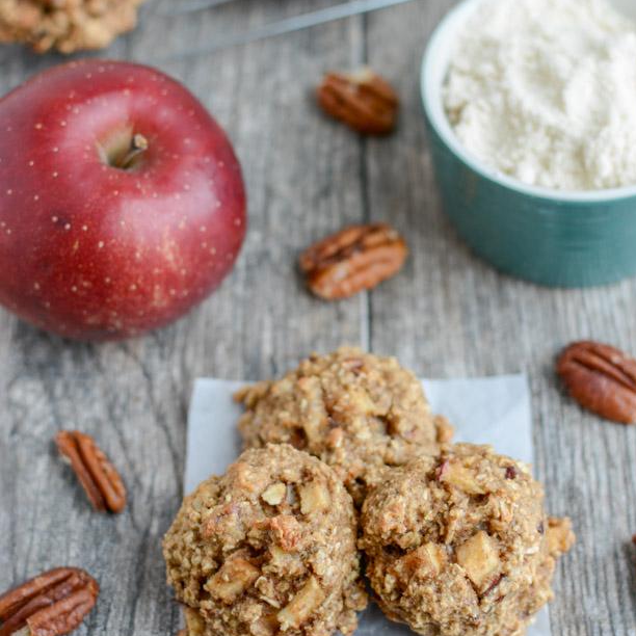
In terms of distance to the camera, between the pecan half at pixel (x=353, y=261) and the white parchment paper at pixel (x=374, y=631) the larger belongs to the pecan half.
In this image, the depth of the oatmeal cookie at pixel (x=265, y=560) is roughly 42.5 centimeters.
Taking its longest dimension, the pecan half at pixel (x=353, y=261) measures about 3.5 centimeters.
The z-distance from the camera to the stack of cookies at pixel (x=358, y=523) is 44.1 centimeters.
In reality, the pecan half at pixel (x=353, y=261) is 2.2 centimeters wide.
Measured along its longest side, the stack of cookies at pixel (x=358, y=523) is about 10.7 centimeters.
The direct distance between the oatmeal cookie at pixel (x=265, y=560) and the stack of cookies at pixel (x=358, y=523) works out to 3.0 centimeters.
